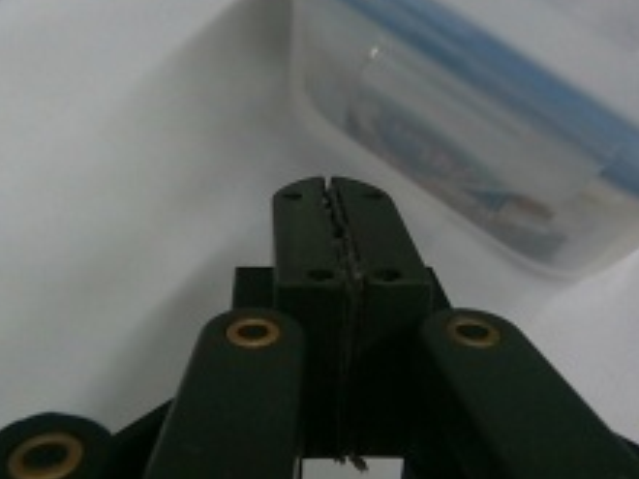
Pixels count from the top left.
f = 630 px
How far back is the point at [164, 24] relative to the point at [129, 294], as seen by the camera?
29 millimetres farther.
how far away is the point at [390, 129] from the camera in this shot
Its depth is about 126 millimetres.
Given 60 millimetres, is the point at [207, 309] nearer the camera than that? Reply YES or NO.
NO.
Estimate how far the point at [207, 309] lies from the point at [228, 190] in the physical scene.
Straight line: 27 millimetres.
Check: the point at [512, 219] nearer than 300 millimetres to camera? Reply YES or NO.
YES.
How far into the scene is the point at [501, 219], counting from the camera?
Looks like 129 millimetres.
